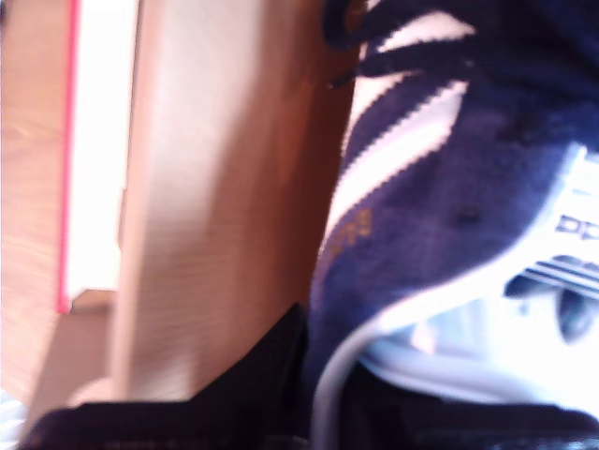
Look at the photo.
Depth reading at the point at 116,135? 11.6 in
Next: the point at 196,255 or the point at 12,42, which is closer to the camera? the point at 196,255
Along the optical axis, what's the offset from the point at 96,369 to the point at 61,294? 2.6 in
